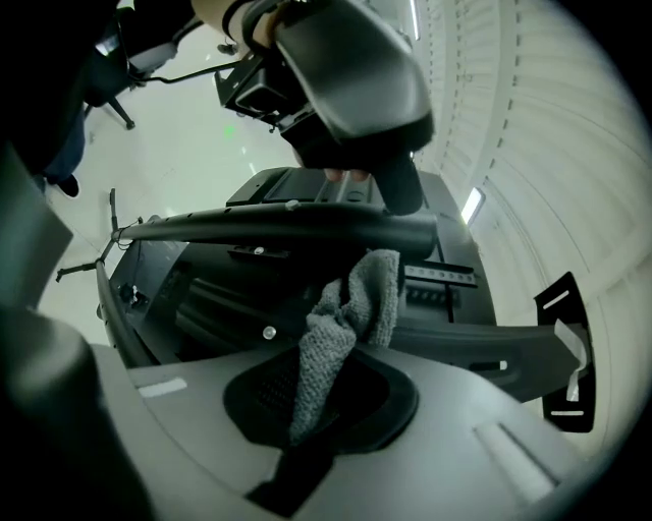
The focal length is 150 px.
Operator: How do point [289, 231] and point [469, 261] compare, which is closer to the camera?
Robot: For point [289, 231] versus point [469, 261], closer to the camera is point [289, 231].
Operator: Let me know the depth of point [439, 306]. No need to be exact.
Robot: Looking through the camera, point [439, 306] is about 194 millimetres away.
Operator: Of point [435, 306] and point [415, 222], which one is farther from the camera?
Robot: Comparing point [435, 306] and point [415, 222], the more distant object is point [435, 306].
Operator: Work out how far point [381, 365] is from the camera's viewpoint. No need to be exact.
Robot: In camera coordinates, point [381, 365] has a depth of 63 millimetres.
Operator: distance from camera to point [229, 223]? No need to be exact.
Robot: The camera depth at point [229, 223] is 161 millimetres.
